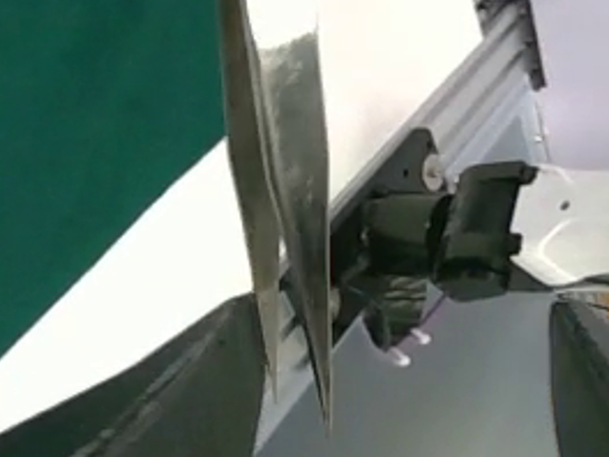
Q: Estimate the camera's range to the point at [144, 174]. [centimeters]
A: The distance from the camera to the point at [144, 174] is 50.0 centimeters.
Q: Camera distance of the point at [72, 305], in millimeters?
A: From where the picture was taken, the point at [72, 305] is about 473 millimeters away.
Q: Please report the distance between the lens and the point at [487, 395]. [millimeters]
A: The point at [487, 395] has a depth from the camera of 829 millimeters.
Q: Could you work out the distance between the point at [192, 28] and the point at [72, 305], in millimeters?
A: The estimated distance from the point at [72, 305] to the point at [192, 28] is 165 millimeters.
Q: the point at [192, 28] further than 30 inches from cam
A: no
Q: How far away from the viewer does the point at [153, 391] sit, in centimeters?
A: Measured from the camera, the point at [153, 391] is 10.5 centimeters away.
